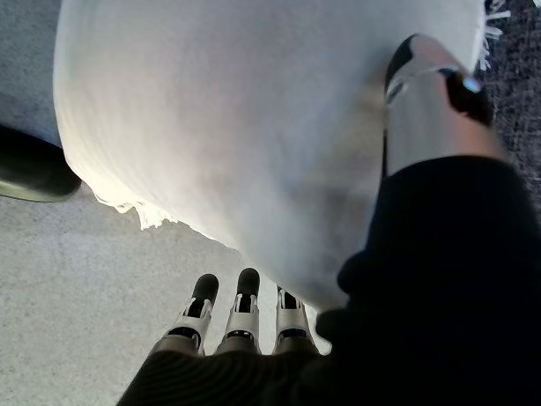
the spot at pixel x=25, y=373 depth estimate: 0.283 meters
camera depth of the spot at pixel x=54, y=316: 0.294 meters
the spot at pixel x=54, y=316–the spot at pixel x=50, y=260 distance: 0.065 meters
